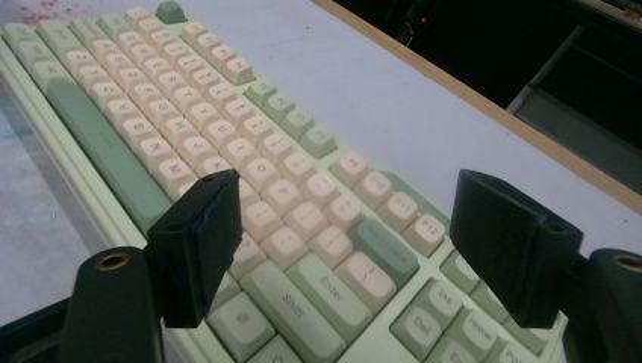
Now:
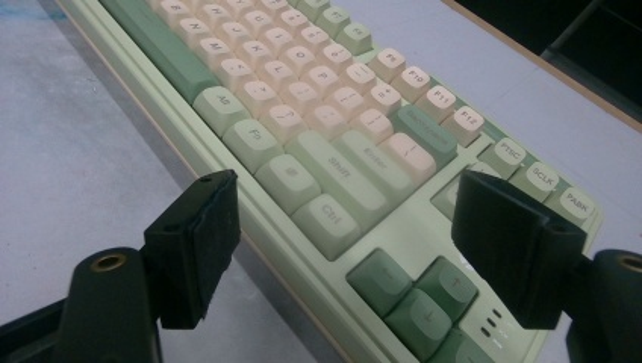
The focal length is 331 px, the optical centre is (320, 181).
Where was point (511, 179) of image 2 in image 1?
[471, 293]
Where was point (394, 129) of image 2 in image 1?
[353, 247]
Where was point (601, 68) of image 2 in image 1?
[580, 102]
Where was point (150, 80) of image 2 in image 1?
[107, 213]
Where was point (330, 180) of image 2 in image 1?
[283, 323]
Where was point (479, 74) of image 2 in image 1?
[450, 148]
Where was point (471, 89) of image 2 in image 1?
[442, 167]
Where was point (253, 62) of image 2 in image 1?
hidden
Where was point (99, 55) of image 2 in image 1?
[61, 175]
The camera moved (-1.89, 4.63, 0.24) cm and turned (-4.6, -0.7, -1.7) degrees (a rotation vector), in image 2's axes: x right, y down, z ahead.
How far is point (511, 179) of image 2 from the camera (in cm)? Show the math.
Same point in image 1: (471, 293)
Lens distortion: small
With the camera's turn undone = (471, 293) rotated by (4.6, 0.7, 1.7) degrees = (469, 269)
Disparity in y = 269 - 179 = 90 px
Pixels from centre = 269 - 181 = 88 px
Depth = (focal length * move down - pixels from centre * move ahead) / disparity = (331 * 4.63 - 88 * 0.24) / 90 = (1532.53 - 21.12) / 90 = 1511.41 / 90 = 16.8 cm
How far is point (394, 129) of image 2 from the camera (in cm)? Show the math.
Same point in image 1: (353, 247)
Lens distortion: small
With the camera's turn undone = (353, 247) rotated by (4.6, 0.7, 1.7) degrees = (355, 221)
Disparity in y = 221 - 129 = 92 px
Pixels from centre = 221 - 181 = 40 px
Depth = (focal length * move down - pixels from centre * move ahead) / disparity = (331 * 4.63 - 40 * 0.24) / 92 = (1532.53 - 9.6) / 92 = 1522.93 / 92 = 16.6 cm
